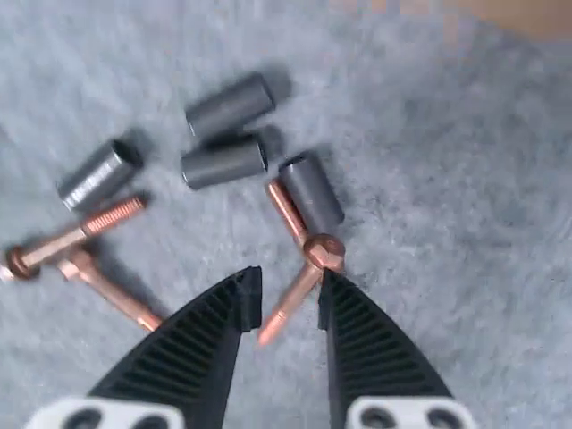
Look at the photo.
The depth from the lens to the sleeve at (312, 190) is 0.173 m.
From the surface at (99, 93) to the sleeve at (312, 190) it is 0.101 m.
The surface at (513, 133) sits 0.184 m from the camera.
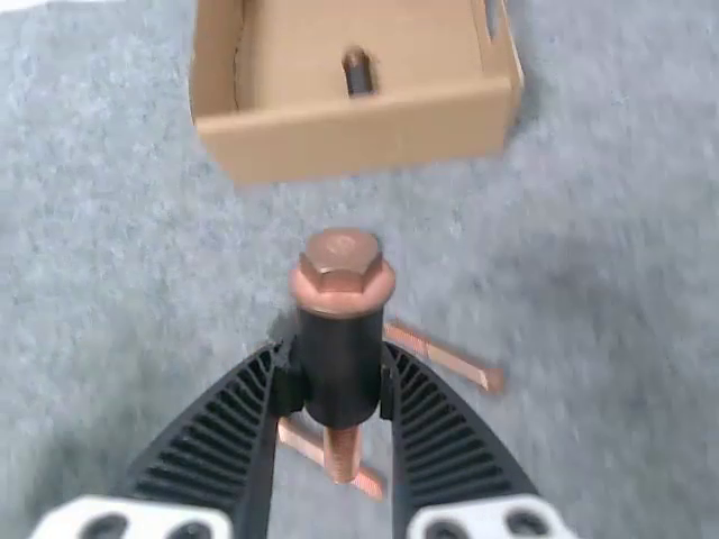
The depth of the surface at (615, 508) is 0.262 m.
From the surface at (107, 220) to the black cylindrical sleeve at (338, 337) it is 0.319 m.
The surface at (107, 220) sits 0.365 m from the camera.
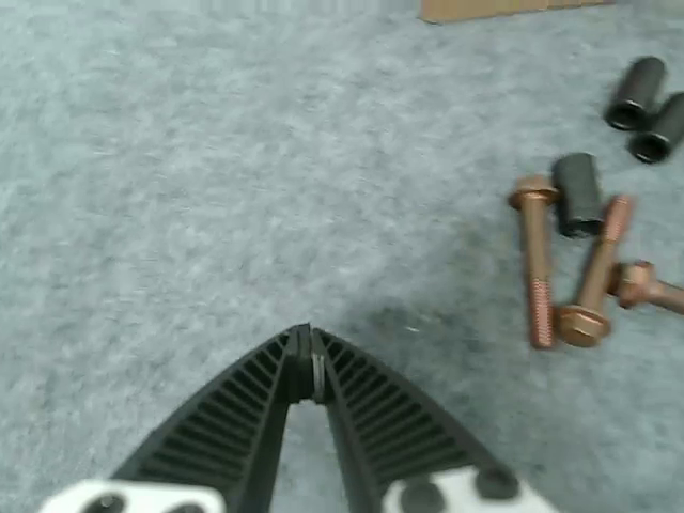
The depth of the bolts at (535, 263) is 0.199 m.
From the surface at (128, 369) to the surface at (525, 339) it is 0.161 m.
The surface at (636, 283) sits 0.187 m from the camera.
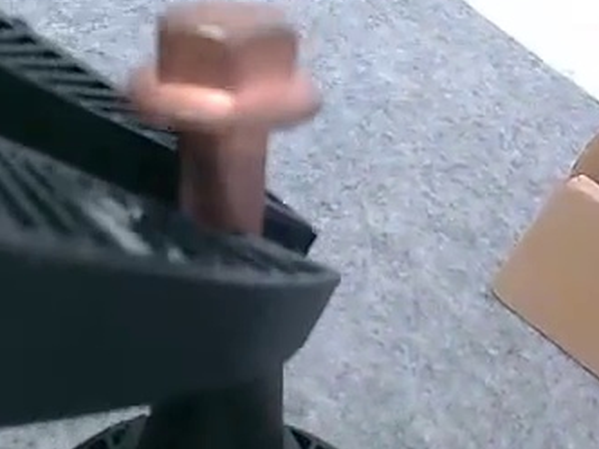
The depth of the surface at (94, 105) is 0.100 m.
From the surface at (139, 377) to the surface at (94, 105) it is 0.042 m.
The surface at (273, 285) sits 0.086 m from the camera.
